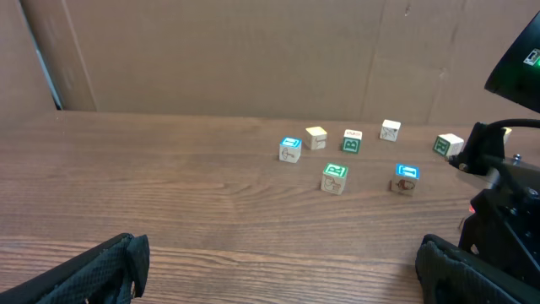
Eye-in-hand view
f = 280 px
The camera's distance to the spot at pixel (186, 274) comes out to 27.5 cm.
The range from the camera to the spot at pixel (515, 21) is 50.1 cm.
Of the spot at pixel (188, 273) and the spot at pixel (13, 87), the more remote from the camera is the spot at pixel (13, 87).
Seen from the camera, the spot at pixel (397, 81) lies at a depth of 57.5 cm.
The range from the camera to the spot at pixel (491, 208) is 17.2 cm.
The spot at pixel (416, 20) sits 51.5 cm from the camera.
